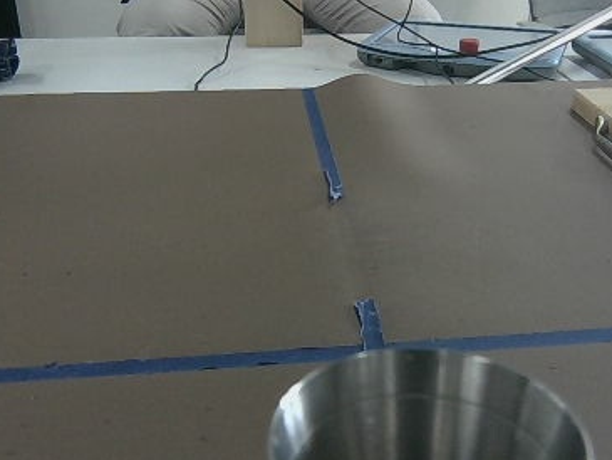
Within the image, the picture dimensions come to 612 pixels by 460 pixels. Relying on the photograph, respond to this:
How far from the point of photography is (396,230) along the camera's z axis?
0.439 metres

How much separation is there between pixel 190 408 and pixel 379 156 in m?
0.281

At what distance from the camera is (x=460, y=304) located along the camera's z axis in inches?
14.45

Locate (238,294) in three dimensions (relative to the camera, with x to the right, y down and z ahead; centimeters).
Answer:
(-3.2, 3.1, 38.1)

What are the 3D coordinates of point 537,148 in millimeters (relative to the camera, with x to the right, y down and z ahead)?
(167, -59, 551)

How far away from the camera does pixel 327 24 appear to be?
1571mm

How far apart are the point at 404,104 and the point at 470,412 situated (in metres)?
0.457

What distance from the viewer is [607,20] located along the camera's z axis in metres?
1.149

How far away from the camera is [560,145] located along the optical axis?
0.557 m

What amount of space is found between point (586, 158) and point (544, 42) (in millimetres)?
584

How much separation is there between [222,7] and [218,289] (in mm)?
1172

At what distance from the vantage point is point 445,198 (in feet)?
1.561

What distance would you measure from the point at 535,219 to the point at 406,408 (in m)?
0.255

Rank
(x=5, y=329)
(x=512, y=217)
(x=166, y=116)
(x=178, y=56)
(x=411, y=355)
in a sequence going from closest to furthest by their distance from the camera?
(x=411, y=355) < (x=5, y=329) < (x=512, y=217) < (x=166, y=116) < (x=178, y=56)

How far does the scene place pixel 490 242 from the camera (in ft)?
1.393

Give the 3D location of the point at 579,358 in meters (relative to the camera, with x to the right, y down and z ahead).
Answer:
(0.116, 0.055, 0.327)

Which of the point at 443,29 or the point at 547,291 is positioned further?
the point at 443,29

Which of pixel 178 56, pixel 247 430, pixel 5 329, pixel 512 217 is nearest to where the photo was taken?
pixel 247 430

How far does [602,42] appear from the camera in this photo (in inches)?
45.78

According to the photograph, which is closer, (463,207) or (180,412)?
(180,412)

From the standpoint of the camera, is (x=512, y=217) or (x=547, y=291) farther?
(x=512, y=217)

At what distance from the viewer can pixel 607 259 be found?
404 millimetres

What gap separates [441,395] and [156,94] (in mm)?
513
